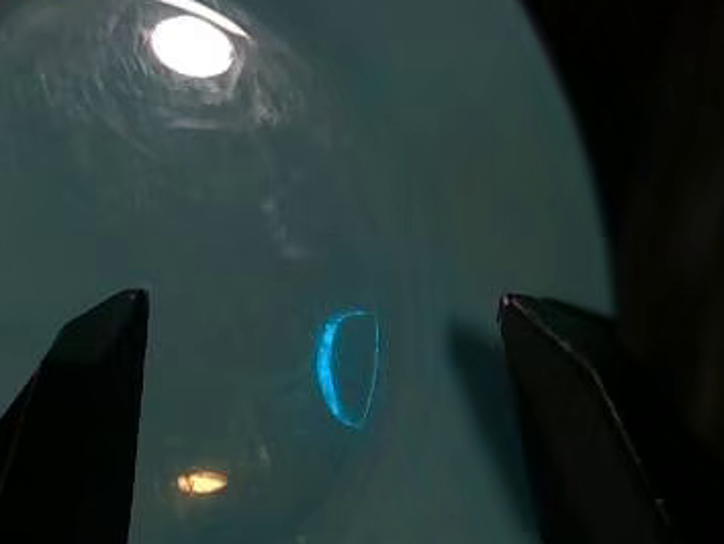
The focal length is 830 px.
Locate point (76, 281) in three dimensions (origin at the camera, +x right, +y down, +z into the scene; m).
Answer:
(-0.066, 0.002, 0.185)

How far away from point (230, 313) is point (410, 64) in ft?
0.20

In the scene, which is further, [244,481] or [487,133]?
[244,481]

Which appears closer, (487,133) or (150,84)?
(487,133)

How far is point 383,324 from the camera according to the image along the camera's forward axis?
14.4cm

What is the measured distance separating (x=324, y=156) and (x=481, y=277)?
3.8cm

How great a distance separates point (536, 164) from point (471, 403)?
4.1cm

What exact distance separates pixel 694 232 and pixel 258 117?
0.14m

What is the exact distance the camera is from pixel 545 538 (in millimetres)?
92

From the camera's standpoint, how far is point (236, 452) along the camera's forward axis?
0.16 m

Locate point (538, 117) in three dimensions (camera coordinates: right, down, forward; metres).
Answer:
(0.022, -0.020, 0.108)

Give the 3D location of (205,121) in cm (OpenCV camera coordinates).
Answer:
(-3.1, -3.0, 15.8)

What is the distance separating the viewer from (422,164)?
0.13 meters

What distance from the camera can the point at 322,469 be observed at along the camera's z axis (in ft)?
0.51

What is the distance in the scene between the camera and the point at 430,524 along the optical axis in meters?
0.14

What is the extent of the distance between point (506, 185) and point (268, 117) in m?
0.05

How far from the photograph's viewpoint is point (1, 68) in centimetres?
18.0

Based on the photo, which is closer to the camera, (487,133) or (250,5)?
(487,133)

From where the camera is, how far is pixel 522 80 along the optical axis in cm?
10.9

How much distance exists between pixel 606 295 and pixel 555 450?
1.25 inches

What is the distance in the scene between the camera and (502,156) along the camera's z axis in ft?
0.38
